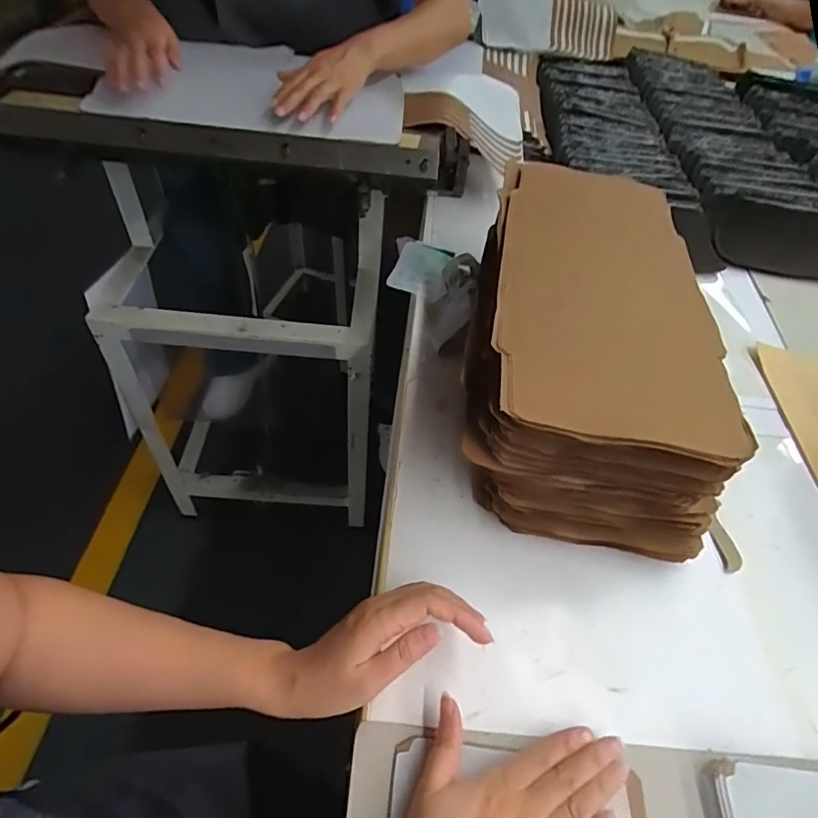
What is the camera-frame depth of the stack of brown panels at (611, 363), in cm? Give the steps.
Opposite edges: (608, 176), (608, 547)
Real size parallel to the image plane ≈ 38.8 cm
Apparent size = 547 - 176 = 371 px
Focal length ≈ 500 px
Depth = focal length · real size / apparent size = 500 · 38.8 / 371 = 52.3 cm
